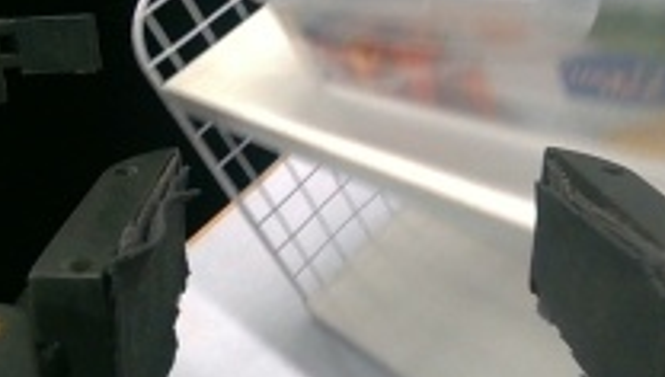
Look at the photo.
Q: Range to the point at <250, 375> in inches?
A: 19.0
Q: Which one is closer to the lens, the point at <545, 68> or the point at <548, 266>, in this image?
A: point at <548, 266>
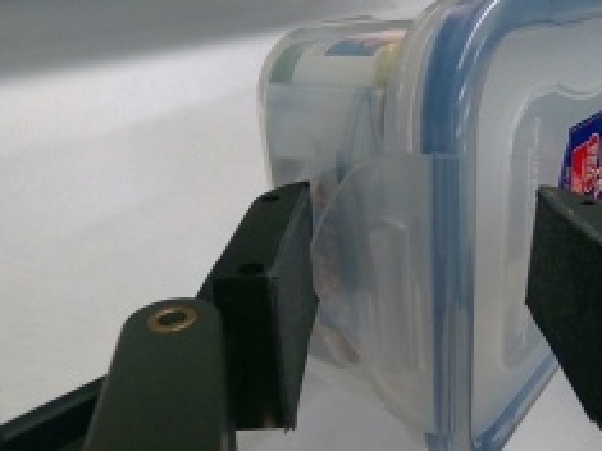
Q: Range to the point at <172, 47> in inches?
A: 10.0
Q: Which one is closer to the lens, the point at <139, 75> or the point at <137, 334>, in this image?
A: point at <137, 334>
